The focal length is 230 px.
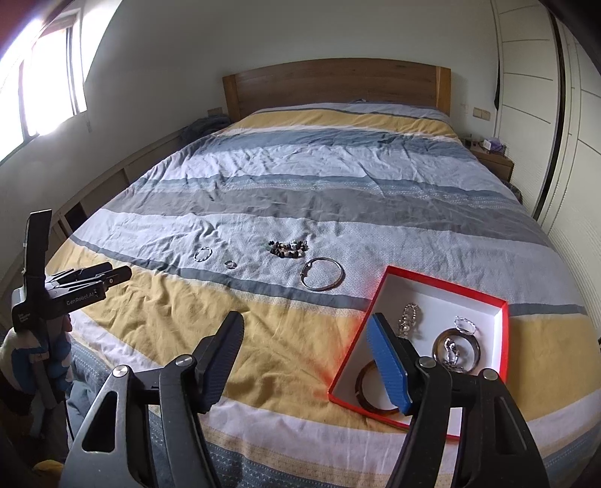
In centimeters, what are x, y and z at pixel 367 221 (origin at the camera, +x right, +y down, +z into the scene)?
(12.6, -7.1, 46.5)

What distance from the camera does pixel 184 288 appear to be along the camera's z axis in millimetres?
375

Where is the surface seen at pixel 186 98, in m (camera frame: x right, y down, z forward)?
(-1.140, -1.504, 1.621)

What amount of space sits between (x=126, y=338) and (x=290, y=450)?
325 mm

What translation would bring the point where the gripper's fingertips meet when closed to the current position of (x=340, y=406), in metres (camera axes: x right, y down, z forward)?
(0.039, 0.136, 0.094)

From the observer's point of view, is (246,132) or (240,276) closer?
(240,276)

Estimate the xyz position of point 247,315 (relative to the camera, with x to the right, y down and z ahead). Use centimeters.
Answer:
(-8.7, 8.9, 33.2)

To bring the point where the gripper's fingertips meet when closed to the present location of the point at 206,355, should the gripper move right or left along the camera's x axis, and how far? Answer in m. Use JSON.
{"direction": "left", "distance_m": 0.041}

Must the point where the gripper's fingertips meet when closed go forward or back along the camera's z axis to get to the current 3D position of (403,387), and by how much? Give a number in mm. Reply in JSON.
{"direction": "back", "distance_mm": 61}

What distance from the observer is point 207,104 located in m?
1.723

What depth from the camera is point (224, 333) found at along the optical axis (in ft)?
0.319

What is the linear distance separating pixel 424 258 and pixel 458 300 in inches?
4.06

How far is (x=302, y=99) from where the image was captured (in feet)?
5.044

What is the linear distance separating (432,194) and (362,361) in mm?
489

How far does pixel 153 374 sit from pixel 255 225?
1.444 ft

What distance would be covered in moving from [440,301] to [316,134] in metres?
1.042

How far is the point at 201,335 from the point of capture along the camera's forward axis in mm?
302

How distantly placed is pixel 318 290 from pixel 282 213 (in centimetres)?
23.0

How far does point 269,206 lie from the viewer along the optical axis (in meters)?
0.543

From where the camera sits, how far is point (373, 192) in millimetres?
565

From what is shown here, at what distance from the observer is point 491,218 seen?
44.3 centimetres

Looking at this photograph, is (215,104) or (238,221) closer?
(238,221)

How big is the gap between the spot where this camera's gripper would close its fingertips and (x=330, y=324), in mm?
189

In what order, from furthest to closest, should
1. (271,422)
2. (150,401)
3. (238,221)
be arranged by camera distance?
(238,221) > (271,422) > (150,401)

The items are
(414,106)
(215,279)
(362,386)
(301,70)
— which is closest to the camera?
(362,386)

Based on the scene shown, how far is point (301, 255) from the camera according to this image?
0.418 metres

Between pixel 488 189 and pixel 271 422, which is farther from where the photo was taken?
pixel 488 189
